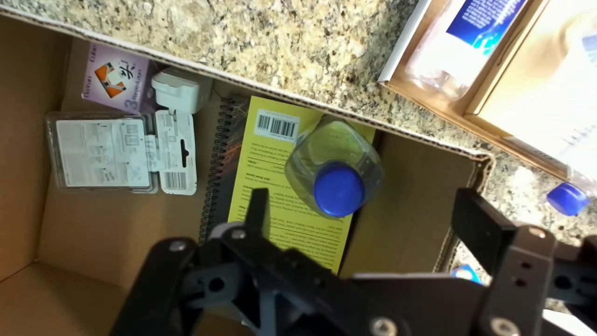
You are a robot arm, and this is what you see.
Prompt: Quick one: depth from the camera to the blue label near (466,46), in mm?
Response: 319mm

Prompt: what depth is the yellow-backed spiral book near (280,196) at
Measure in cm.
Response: 38.5cm

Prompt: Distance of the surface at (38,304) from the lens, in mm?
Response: 393mm

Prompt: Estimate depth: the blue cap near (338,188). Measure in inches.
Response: 7.7in

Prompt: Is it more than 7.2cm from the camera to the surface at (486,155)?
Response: yes

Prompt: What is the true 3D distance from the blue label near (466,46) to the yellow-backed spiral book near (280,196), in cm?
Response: 23.8cm

